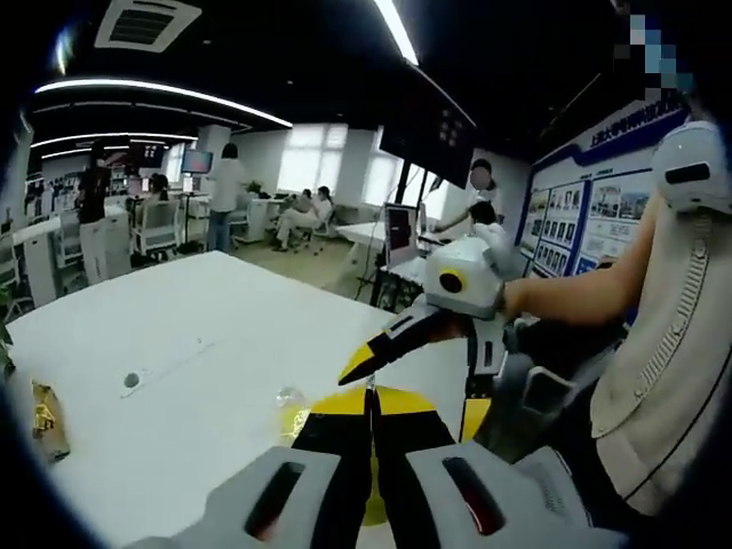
- The yellow block near column 400, row 403 or the surface at column 518, row 196: which one is nearer the camera?
= yellow block near column 400, row 403
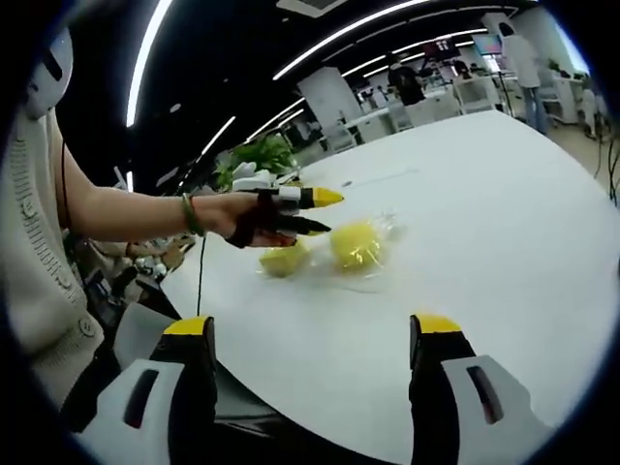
- The surface at column 346, row 88 or the potted plant near column 256, row 154: which one is nearer the camera?
= potted plant near column 256, row 154
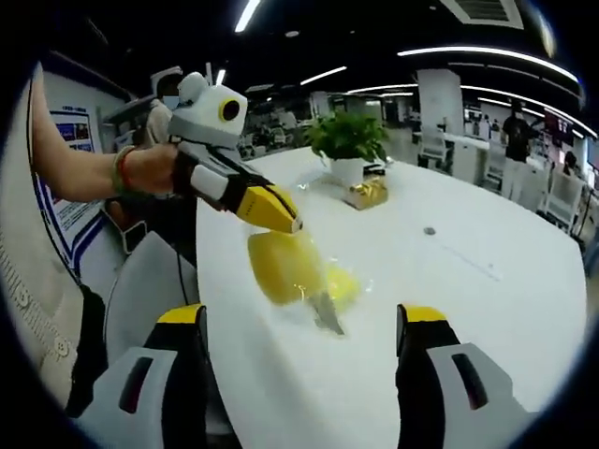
- The potted plant near column 348, row 142 or the yellow silicone block near column 281, row 267: which one is nearer the camera?
= yellow silicone block
